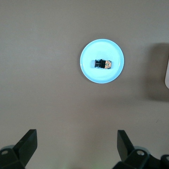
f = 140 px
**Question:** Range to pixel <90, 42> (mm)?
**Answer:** approx. 587 mm

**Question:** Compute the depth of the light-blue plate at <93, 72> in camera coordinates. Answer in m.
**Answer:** approx. 0.599 m

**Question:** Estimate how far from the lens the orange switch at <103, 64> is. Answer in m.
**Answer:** approx. 0.567 m

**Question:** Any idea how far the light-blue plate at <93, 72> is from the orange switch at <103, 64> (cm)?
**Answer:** approx. 5.8 cm

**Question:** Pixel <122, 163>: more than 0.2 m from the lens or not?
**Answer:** no

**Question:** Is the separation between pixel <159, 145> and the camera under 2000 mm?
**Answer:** yes

